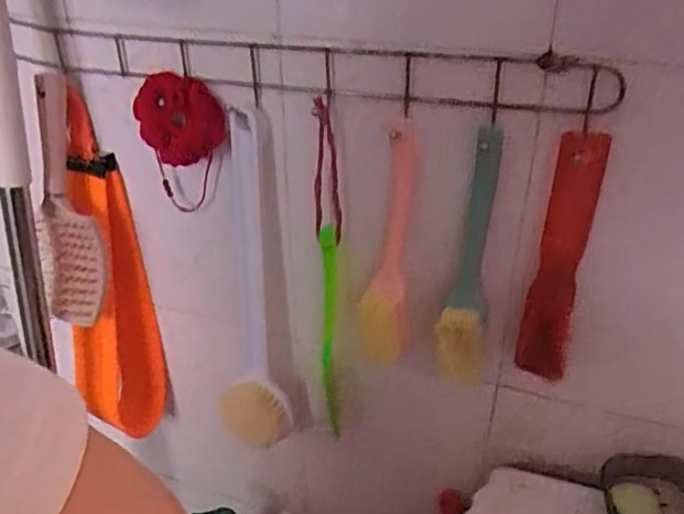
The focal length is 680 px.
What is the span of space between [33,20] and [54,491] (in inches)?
19.01

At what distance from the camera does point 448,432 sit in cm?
65.1

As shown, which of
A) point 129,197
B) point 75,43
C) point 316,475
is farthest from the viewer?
point 316,475

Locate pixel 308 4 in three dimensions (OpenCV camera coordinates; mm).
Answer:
(-32, -245, 660)

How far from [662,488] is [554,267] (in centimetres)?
22.8

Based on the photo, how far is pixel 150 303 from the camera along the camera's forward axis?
703 mm

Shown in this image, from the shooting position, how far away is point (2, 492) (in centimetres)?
21.0

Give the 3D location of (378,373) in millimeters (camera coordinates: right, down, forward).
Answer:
(34, 110, 640)

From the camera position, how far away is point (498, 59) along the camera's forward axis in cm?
45.7

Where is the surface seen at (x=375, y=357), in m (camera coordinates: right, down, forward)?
(0.031, 0.094, 0.630)

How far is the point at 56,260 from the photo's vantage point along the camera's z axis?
0.638 metres

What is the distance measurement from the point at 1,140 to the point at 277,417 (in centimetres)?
35.2

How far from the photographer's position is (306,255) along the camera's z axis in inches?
23.68

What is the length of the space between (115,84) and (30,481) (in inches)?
16.98

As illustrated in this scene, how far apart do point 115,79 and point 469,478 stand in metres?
0.501

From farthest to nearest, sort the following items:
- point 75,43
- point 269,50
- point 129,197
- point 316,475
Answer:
point 316,475, point 129,197, point 75,43, point 269,50

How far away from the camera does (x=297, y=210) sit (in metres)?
0.578

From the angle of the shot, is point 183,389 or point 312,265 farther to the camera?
point 183,389

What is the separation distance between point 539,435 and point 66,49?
1.780ft

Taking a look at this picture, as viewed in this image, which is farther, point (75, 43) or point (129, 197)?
point (129, 197)

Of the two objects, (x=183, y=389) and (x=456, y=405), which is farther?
(x=183, y=389)

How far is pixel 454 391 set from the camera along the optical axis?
0.614 metres

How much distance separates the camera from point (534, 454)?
2.063 feet
